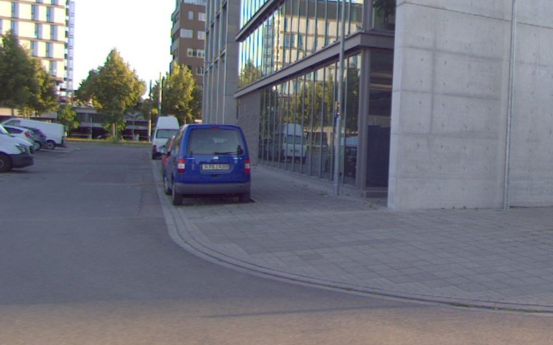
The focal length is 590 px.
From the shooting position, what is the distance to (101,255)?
25.7 feet

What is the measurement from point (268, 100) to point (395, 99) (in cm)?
1568

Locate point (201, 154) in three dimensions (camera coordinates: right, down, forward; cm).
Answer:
(-160, -39, 1359)

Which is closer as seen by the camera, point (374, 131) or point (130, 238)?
point (130, 238)

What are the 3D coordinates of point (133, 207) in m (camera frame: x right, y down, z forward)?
(-2.85, 0.68, 12.82)

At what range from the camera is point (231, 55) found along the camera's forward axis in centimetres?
4147

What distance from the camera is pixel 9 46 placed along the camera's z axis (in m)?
61.9

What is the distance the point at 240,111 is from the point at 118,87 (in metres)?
48.0

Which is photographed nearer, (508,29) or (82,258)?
(82,258)

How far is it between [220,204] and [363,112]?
4.93 meters

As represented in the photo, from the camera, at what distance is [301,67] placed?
21608mm

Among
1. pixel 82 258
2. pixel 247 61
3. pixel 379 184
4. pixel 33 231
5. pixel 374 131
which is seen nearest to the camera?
pixel 82 258

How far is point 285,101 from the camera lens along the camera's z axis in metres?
24.0

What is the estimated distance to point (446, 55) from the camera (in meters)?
12.7

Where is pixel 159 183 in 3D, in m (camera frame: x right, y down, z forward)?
(-3.47, 0.31, 18.86)

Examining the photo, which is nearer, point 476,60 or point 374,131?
point 476,60

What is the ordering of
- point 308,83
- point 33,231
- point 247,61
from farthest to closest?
point 247,61 > point 308,83 > point 33,231

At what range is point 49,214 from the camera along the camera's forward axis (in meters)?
11.3

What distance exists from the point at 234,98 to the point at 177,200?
24.6 meters

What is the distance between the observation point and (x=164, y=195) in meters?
15.1

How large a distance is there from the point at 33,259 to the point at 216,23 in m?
39.2

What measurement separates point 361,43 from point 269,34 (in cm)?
1256

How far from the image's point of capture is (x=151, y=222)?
1053 centimetres
